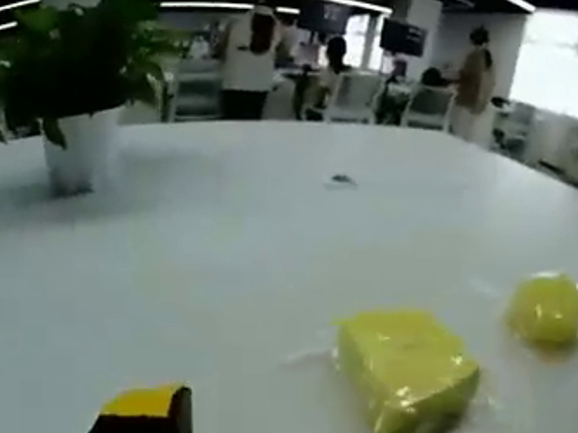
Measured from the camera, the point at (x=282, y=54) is 274 centimeters away.
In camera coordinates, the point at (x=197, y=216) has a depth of 49 centimeters.
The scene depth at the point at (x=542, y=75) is 411 centimeters.
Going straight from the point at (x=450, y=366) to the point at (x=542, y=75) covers 563 centimeters.
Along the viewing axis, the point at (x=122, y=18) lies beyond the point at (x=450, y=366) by 26 centimeters.
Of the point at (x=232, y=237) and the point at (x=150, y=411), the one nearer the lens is the point at (x=150, y=411).
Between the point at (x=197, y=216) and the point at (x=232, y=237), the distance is 8 centimeters.
